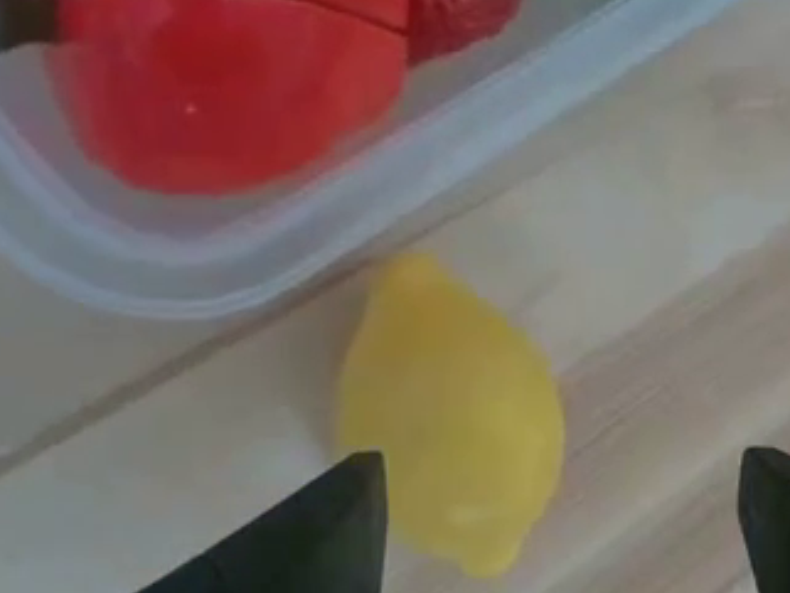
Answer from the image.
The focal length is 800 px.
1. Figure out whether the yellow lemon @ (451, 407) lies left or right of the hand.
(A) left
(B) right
A
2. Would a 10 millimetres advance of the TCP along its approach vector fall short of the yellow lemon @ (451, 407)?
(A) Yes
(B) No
A
